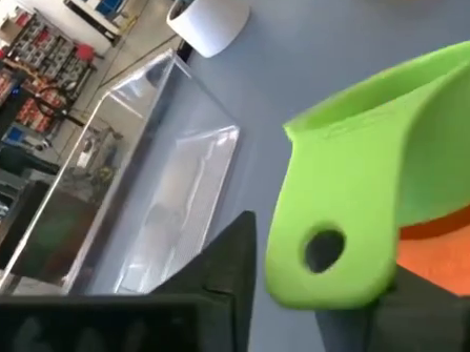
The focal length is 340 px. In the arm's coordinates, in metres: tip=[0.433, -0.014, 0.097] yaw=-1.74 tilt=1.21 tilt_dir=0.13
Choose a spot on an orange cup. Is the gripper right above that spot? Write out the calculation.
Orange cup: pixel (440, 250)
Going straight down, the gripper lands at: (402, 318)
Gap right in the picture ≈ 0.035 m
Gap up in the picture ≈ 0.002 m
Picture right, in the arm's axes = (cos(yaw), sin(yaw)) = (cos(-1.74), sin(-1.74)) = (-0.168, -0.986)
Picture up, in the arm's axes = (-sin(yaw), cos(yaw)) = (0.986, -0.168)
Move = gap right × picture right + gap up × picture up = 0.035 × (-0.168, -0.986) + 0.002 × (0.986, -0.168) = (-0.004, -0.035) m
Target = tip + move = (0.433, -0.014) + (-0.004, -0.035) = (0.429, -0.049) m
Length of the move = √((-0.004)² + (-0.035)²) = 0.035 m
Lined up (within 0.02 m)? 0.035 ≥ 0.02, so no
